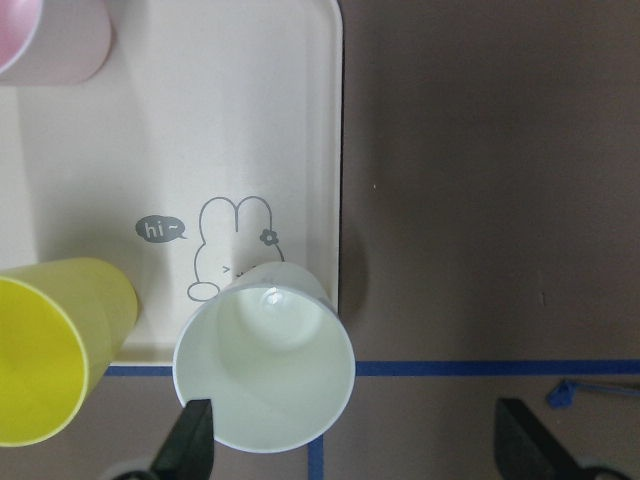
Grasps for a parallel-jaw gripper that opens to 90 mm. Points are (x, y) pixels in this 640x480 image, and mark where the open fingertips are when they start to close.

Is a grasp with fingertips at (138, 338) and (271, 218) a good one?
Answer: No

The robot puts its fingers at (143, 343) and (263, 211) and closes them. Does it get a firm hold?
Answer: No

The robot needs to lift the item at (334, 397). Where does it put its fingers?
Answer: [[177, 322], [360, 362]]

